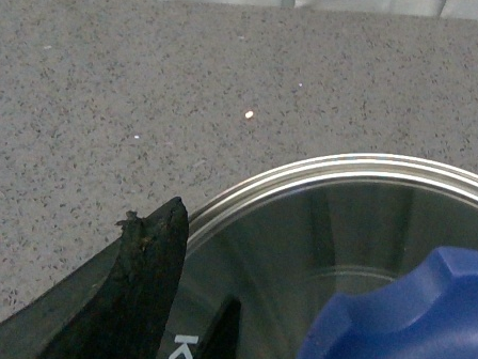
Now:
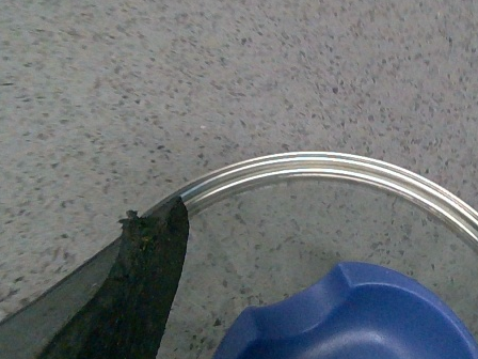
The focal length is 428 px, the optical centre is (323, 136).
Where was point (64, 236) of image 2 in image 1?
out of view
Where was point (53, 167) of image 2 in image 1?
out of view
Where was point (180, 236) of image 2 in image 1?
on the gripper
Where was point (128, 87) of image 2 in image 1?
out of view
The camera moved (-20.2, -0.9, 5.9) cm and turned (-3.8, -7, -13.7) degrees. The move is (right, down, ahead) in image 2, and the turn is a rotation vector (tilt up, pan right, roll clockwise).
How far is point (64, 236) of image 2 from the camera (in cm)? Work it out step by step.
Same point in image 1: out of view, so can't triangulate
Depth by eye ~ 14.4 cm
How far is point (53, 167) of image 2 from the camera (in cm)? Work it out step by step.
Same point in image 1: out of view, so can't triangulate
Depth by eye ~ 15.7 cm
